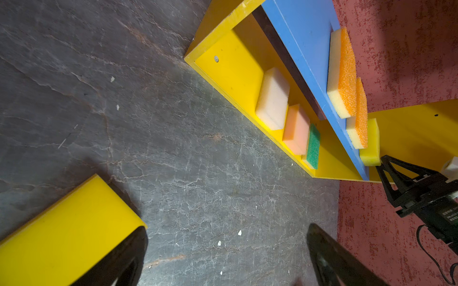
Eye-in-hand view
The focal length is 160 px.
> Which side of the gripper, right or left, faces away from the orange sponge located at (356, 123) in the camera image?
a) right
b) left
b
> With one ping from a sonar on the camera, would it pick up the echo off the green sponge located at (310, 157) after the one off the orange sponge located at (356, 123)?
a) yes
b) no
a
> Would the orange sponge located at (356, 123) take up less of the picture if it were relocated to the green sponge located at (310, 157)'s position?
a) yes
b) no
a
